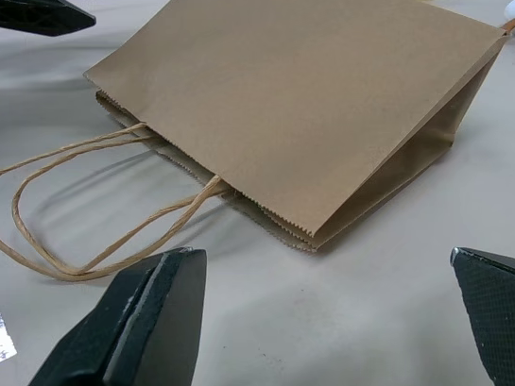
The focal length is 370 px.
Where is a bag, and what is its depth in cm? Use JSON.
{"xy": [306, 104], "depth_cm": 17.3}
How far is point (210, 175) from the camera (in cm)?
19.5
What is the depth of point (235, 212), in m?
0.182
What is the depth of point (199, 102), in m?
0.192
